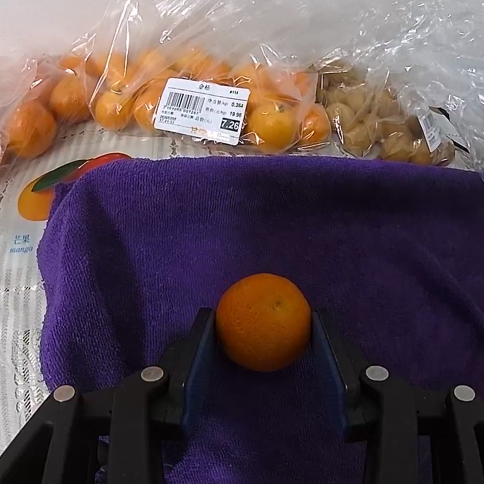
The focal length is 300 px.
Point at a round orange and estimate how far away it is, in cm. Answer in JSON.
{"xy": [264, 321], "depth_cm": 10.6}
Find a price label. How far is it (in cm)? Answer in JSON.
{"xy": [202, 111], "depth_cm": 17.4}
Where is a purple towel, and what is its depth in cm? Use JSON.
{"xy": [317, 218], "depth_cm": 16.4}
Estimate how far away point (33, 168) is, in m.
0.16
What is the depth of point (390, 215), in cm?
17.6
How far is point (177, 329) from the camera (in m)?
0.13
